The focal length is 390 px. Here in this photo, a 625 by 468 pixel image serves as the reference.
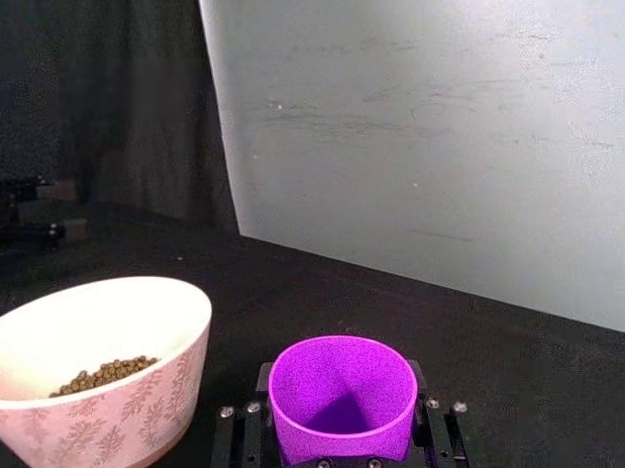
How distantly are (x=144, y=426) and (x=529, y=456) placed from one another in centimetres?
23.0

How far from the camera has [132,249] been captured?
564 millimetres

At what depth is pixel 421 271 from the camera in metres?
0.775

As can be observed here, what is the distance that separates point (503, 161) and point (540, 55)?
6.22 inches

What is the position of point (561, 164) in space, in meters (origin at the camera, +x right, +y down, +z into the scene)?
(0.374, -0.104, 0.581)

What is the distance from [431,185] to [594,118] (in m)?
0.257

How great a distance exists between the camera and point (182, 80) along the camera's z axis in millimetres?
870

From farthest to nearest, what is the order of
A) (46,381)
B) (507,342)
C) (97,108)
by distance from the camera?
(97,108)
(507,342)
(46,381)

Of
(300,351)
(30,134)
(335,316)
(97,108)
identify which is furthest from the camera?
(97,108)

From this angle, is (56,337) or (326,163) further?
(326,163)

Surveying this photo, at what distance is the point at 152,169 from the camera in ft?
3.009

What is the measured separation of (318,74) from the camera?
0.776 meters

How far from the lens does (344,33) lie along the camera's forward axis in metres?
0.720

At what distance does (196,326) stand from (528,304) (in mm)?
615

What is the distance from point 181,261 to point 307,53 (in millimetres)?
504

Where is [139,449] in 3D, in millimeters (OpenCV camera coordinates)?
(-93, 116, 208)

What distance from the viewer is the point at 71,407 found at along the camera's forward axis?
173 millimetres

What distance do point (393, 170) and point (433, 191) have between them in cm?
8.5

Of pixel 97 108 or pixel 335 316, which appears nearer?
pixel 335 316

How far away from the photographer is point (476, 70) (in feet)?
2.000

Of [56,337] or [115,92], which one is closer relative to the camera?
[56,337]

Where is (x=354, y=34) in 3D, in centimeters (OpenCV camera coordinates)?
(7.6, -36.7, 70.9)

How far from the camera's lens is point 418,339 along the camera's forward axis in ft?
1.145
